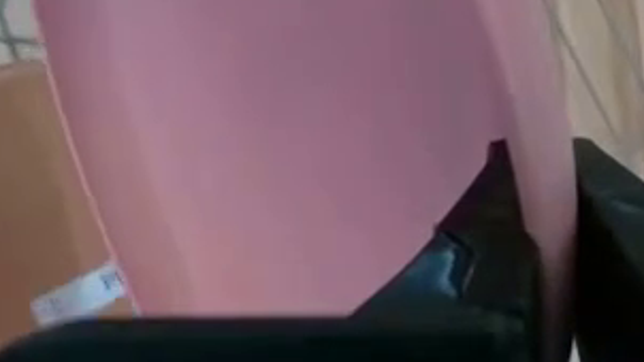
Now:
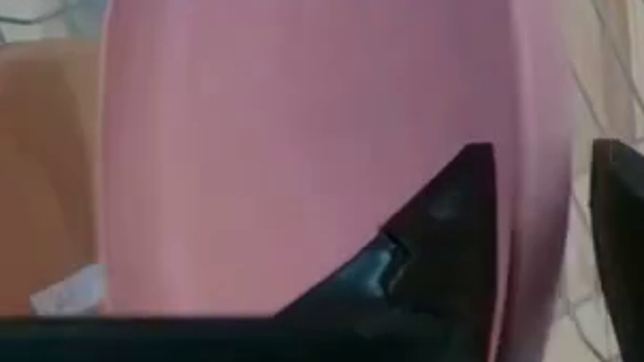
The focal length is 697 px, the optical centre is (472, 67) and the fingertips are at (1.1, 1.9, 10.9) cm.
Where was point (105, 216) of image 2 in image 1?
[103, 219]
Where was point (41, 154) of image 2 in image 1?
[40, 167]
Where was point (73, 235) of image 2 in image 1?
[60, 246]
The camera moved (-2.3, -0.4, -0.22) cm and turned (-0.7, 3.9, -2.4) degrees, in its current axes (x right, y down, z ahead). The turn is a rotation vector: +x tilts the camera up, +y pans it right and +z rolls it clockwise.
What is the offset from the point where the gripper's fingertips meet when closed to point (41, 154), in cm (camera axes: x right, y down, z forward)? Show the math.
Match in image 1: (40, 167)
Lens distortion: small
Corrected for the turn = (40, 167) rotated by (0.7, -3.9, 2.4) degrees = (-32, 143)
Disparity in x = -32 - 41 = -73 px
Pixels from centre = -32 - 472 = -504 px
Depth = (focal length * move right - pixels from centre * move ahead) / disparity = (697 * (-2.3) - (-504) * (-0.22)) / (-73) = (-1603.1 - 110.88) / (-73) = -1713.98 / (-73) = 23.5 cm
Right of the camera: about -14.8 cm
Down from the camera: about 3.0 cm
From the fingertips = (right, down, depth) - fingertips = (-14.8, 3.0, 23.5) - (1.1, 1.9, 10.9) = (-15.9, 1.1, 12.6) cm
Between the fingers? no
